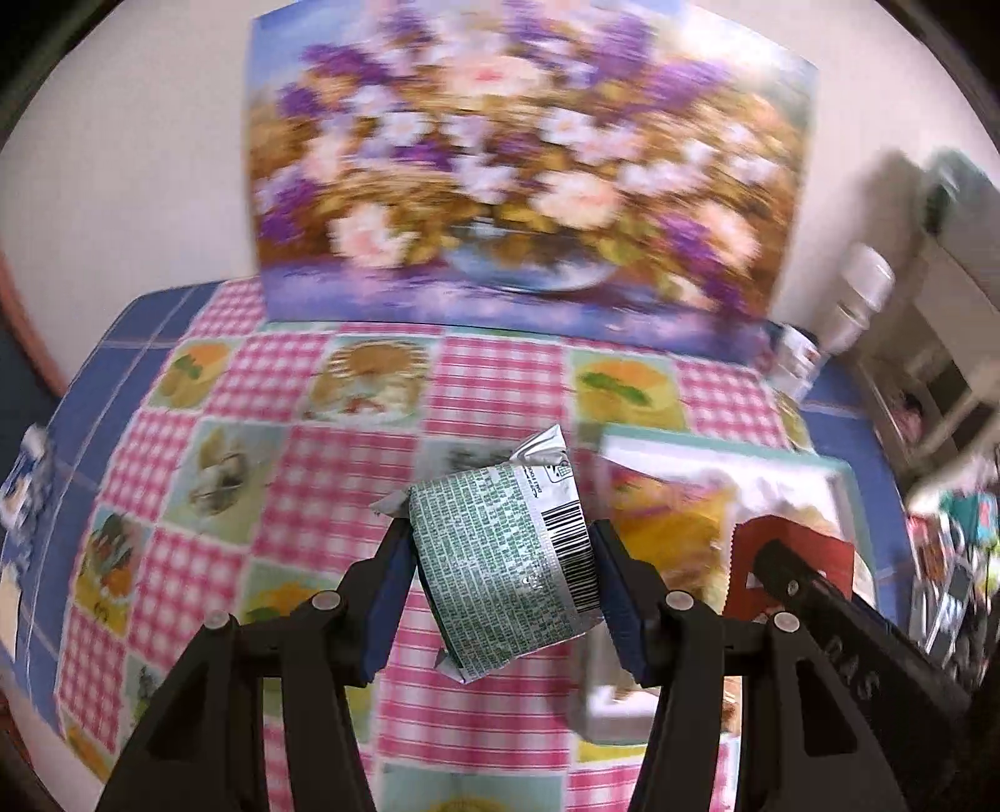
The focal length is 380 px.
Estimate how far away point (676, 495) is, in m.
0.24
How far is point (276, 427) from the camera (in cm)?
30.7
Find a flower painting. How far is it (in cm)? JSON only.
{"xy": [602, 165], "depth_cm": 27.3}
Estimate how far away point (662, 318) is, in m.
0.36
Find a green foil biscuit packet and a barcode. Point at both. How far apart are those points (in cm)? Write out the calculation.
Green foil biscuit packet: at (505, 553), depth ≈ 10.0 cm
Barcode: at (564, 523), depth ≈ 10.4 cm
Offset in the image plane ≈ 1.8 cm
Depth offset = 10.4 - 10.0 = 0.4 cm
Total distance = sqrt(offset in the image plane^2 + depth offset^2) = sqrt(1.8^2 + 0.4^2) = 1.8 cm
